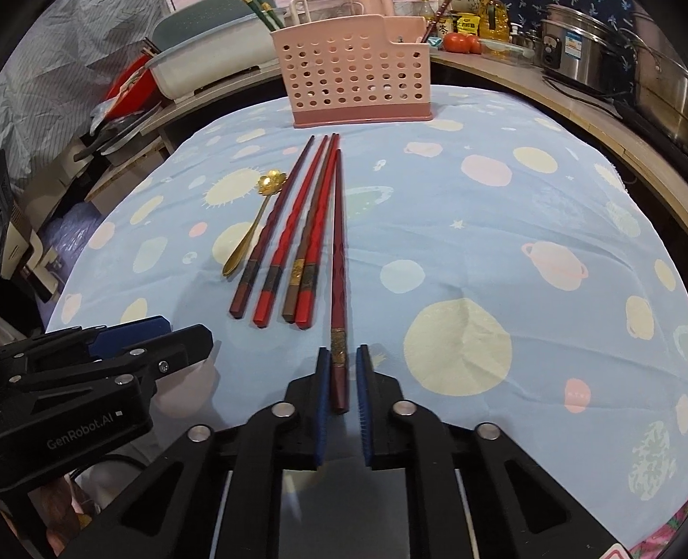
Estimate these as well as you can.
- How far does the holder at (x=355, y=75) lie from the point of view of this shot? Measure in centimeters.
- approx. 26.1 cm
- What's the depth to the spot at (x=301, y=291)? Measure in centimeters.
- approx. 15.0 cm
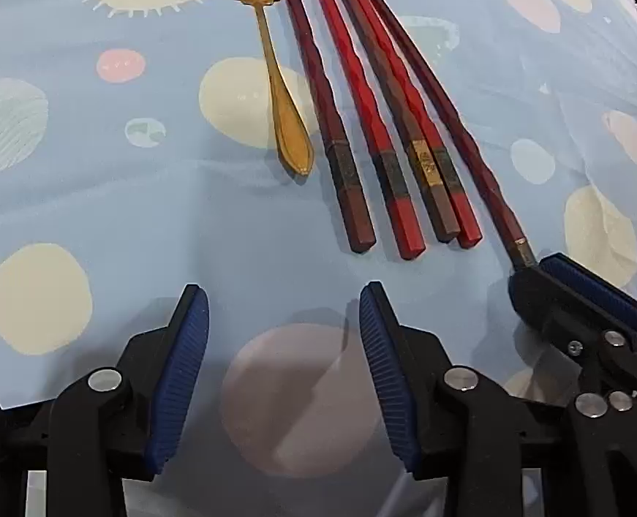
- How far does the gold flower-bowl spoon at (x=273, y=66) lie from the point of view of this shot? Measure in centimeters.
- approx. 16.8 cm
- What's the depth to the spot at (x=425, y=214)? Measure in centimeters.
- approx. 16.1 cm
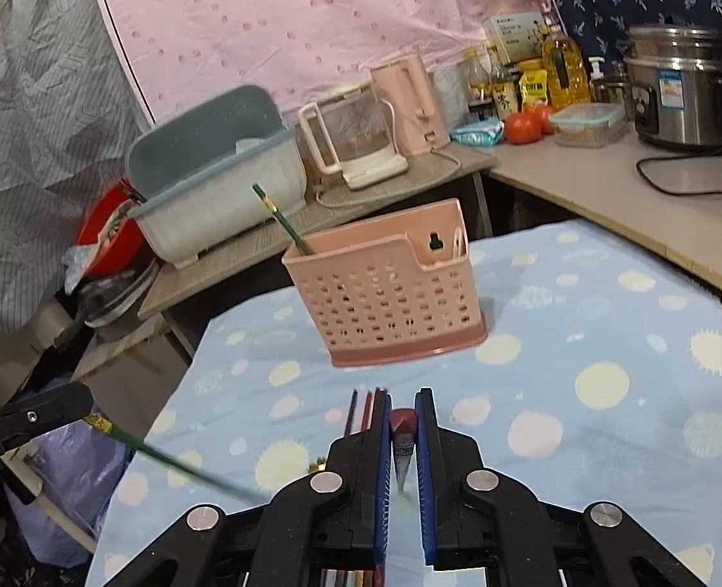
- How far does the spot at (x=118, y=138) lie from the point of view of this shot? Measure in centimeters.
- approx. 90.2 cm
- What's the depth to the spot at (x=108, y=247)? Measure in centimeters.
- approx. 84.3 cm
